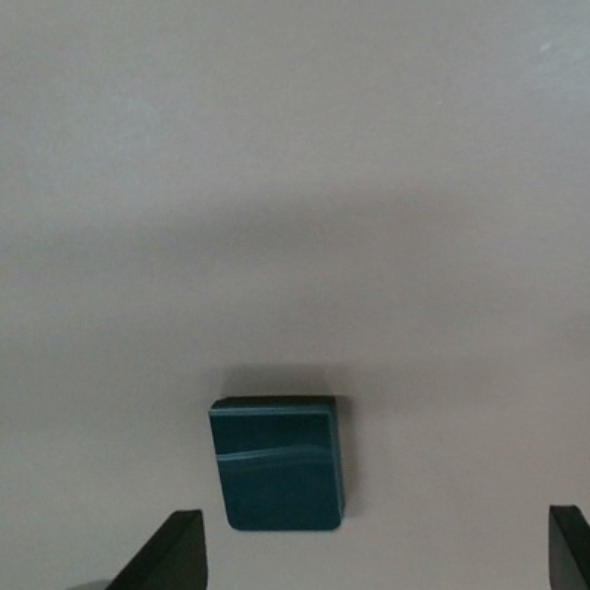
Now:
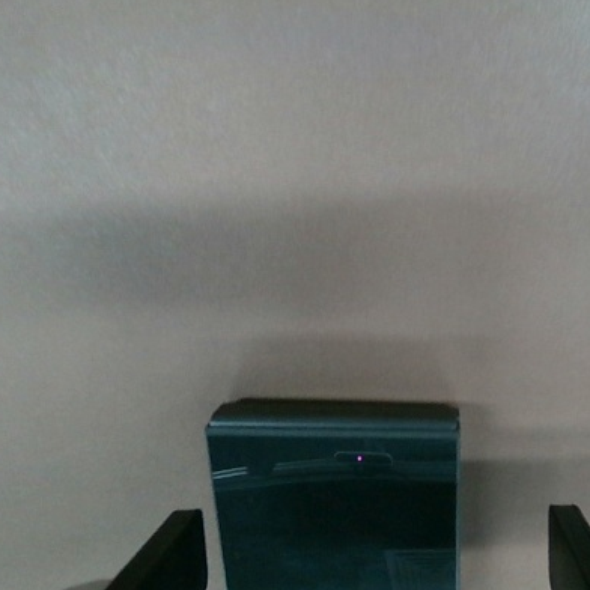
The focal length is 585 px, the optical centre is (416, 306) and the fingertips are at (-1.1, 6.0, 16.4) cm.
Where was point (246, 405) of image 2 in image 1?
[236, 400]
